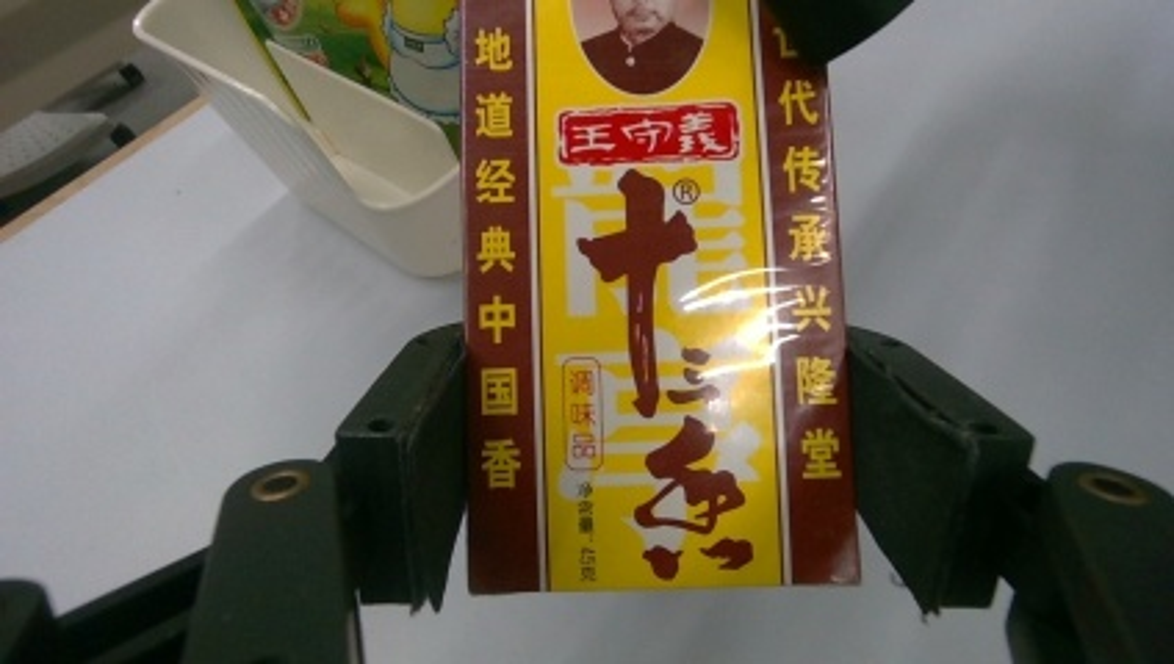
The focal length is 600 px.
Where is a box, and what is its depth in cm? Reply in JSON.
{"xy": [663, 435], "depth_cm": 8.1}
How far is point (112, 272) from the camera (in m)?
0.291
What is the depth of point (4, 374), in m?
0.263
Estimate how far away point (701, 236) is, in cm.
8.3
